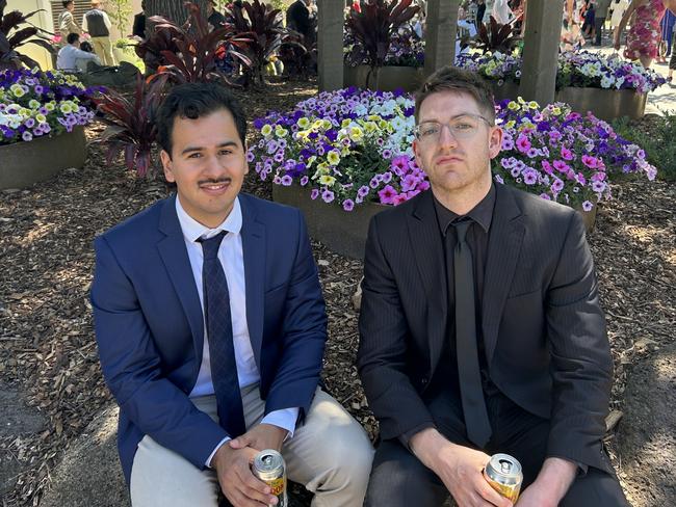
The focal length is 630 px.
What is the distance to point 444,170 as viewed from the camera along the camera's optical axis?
2.06 meters

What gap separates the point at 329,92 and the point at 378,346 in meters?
4.21

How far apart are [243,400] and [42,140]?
3508 mm

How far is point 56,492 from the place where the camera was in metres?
2.47

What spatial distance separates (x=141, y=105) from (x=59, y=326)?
2034 millimetres

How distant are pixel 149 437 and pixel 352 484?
2.23 ft

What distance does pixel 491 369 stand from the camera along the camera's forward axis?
213 centimetres

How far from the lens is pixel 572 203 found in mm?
3848

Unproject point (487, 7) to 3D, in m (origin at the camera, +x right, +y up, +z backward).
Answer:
(3.49, 5.76, -14.65)

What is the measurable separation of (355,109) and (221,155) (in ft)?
9.97

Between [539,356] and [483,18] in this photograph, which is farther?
[483,18]

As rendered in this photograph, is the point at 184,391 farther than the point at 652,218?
No

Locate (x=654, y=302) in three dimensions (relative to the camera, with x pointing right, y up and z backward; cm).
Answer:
(173, -27, -342)

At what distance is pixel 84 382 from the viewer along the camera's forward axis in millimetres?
3031

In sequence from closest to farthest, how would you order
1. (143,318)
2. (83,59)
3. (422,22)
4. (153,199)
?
(143,318), (153,199), (83,59), (422,22)

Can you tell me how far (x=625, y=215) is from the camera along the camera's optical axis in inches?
171

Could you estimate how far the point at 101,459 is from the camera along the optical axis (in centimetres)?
249

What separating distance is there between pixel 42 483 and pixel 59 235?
1960mm

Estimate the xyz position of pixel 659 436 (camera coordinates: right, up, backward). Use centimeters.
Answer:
(130, -74, -253)

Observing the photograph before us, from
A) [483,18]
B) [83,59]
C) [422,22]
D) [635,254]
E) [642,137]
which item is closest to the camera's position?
[635,254]

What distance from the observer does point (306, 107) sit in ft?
17.2

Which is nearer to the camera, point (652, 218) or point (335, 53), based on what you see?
point (652, 218)

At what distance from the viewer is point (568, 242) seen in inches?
81.9
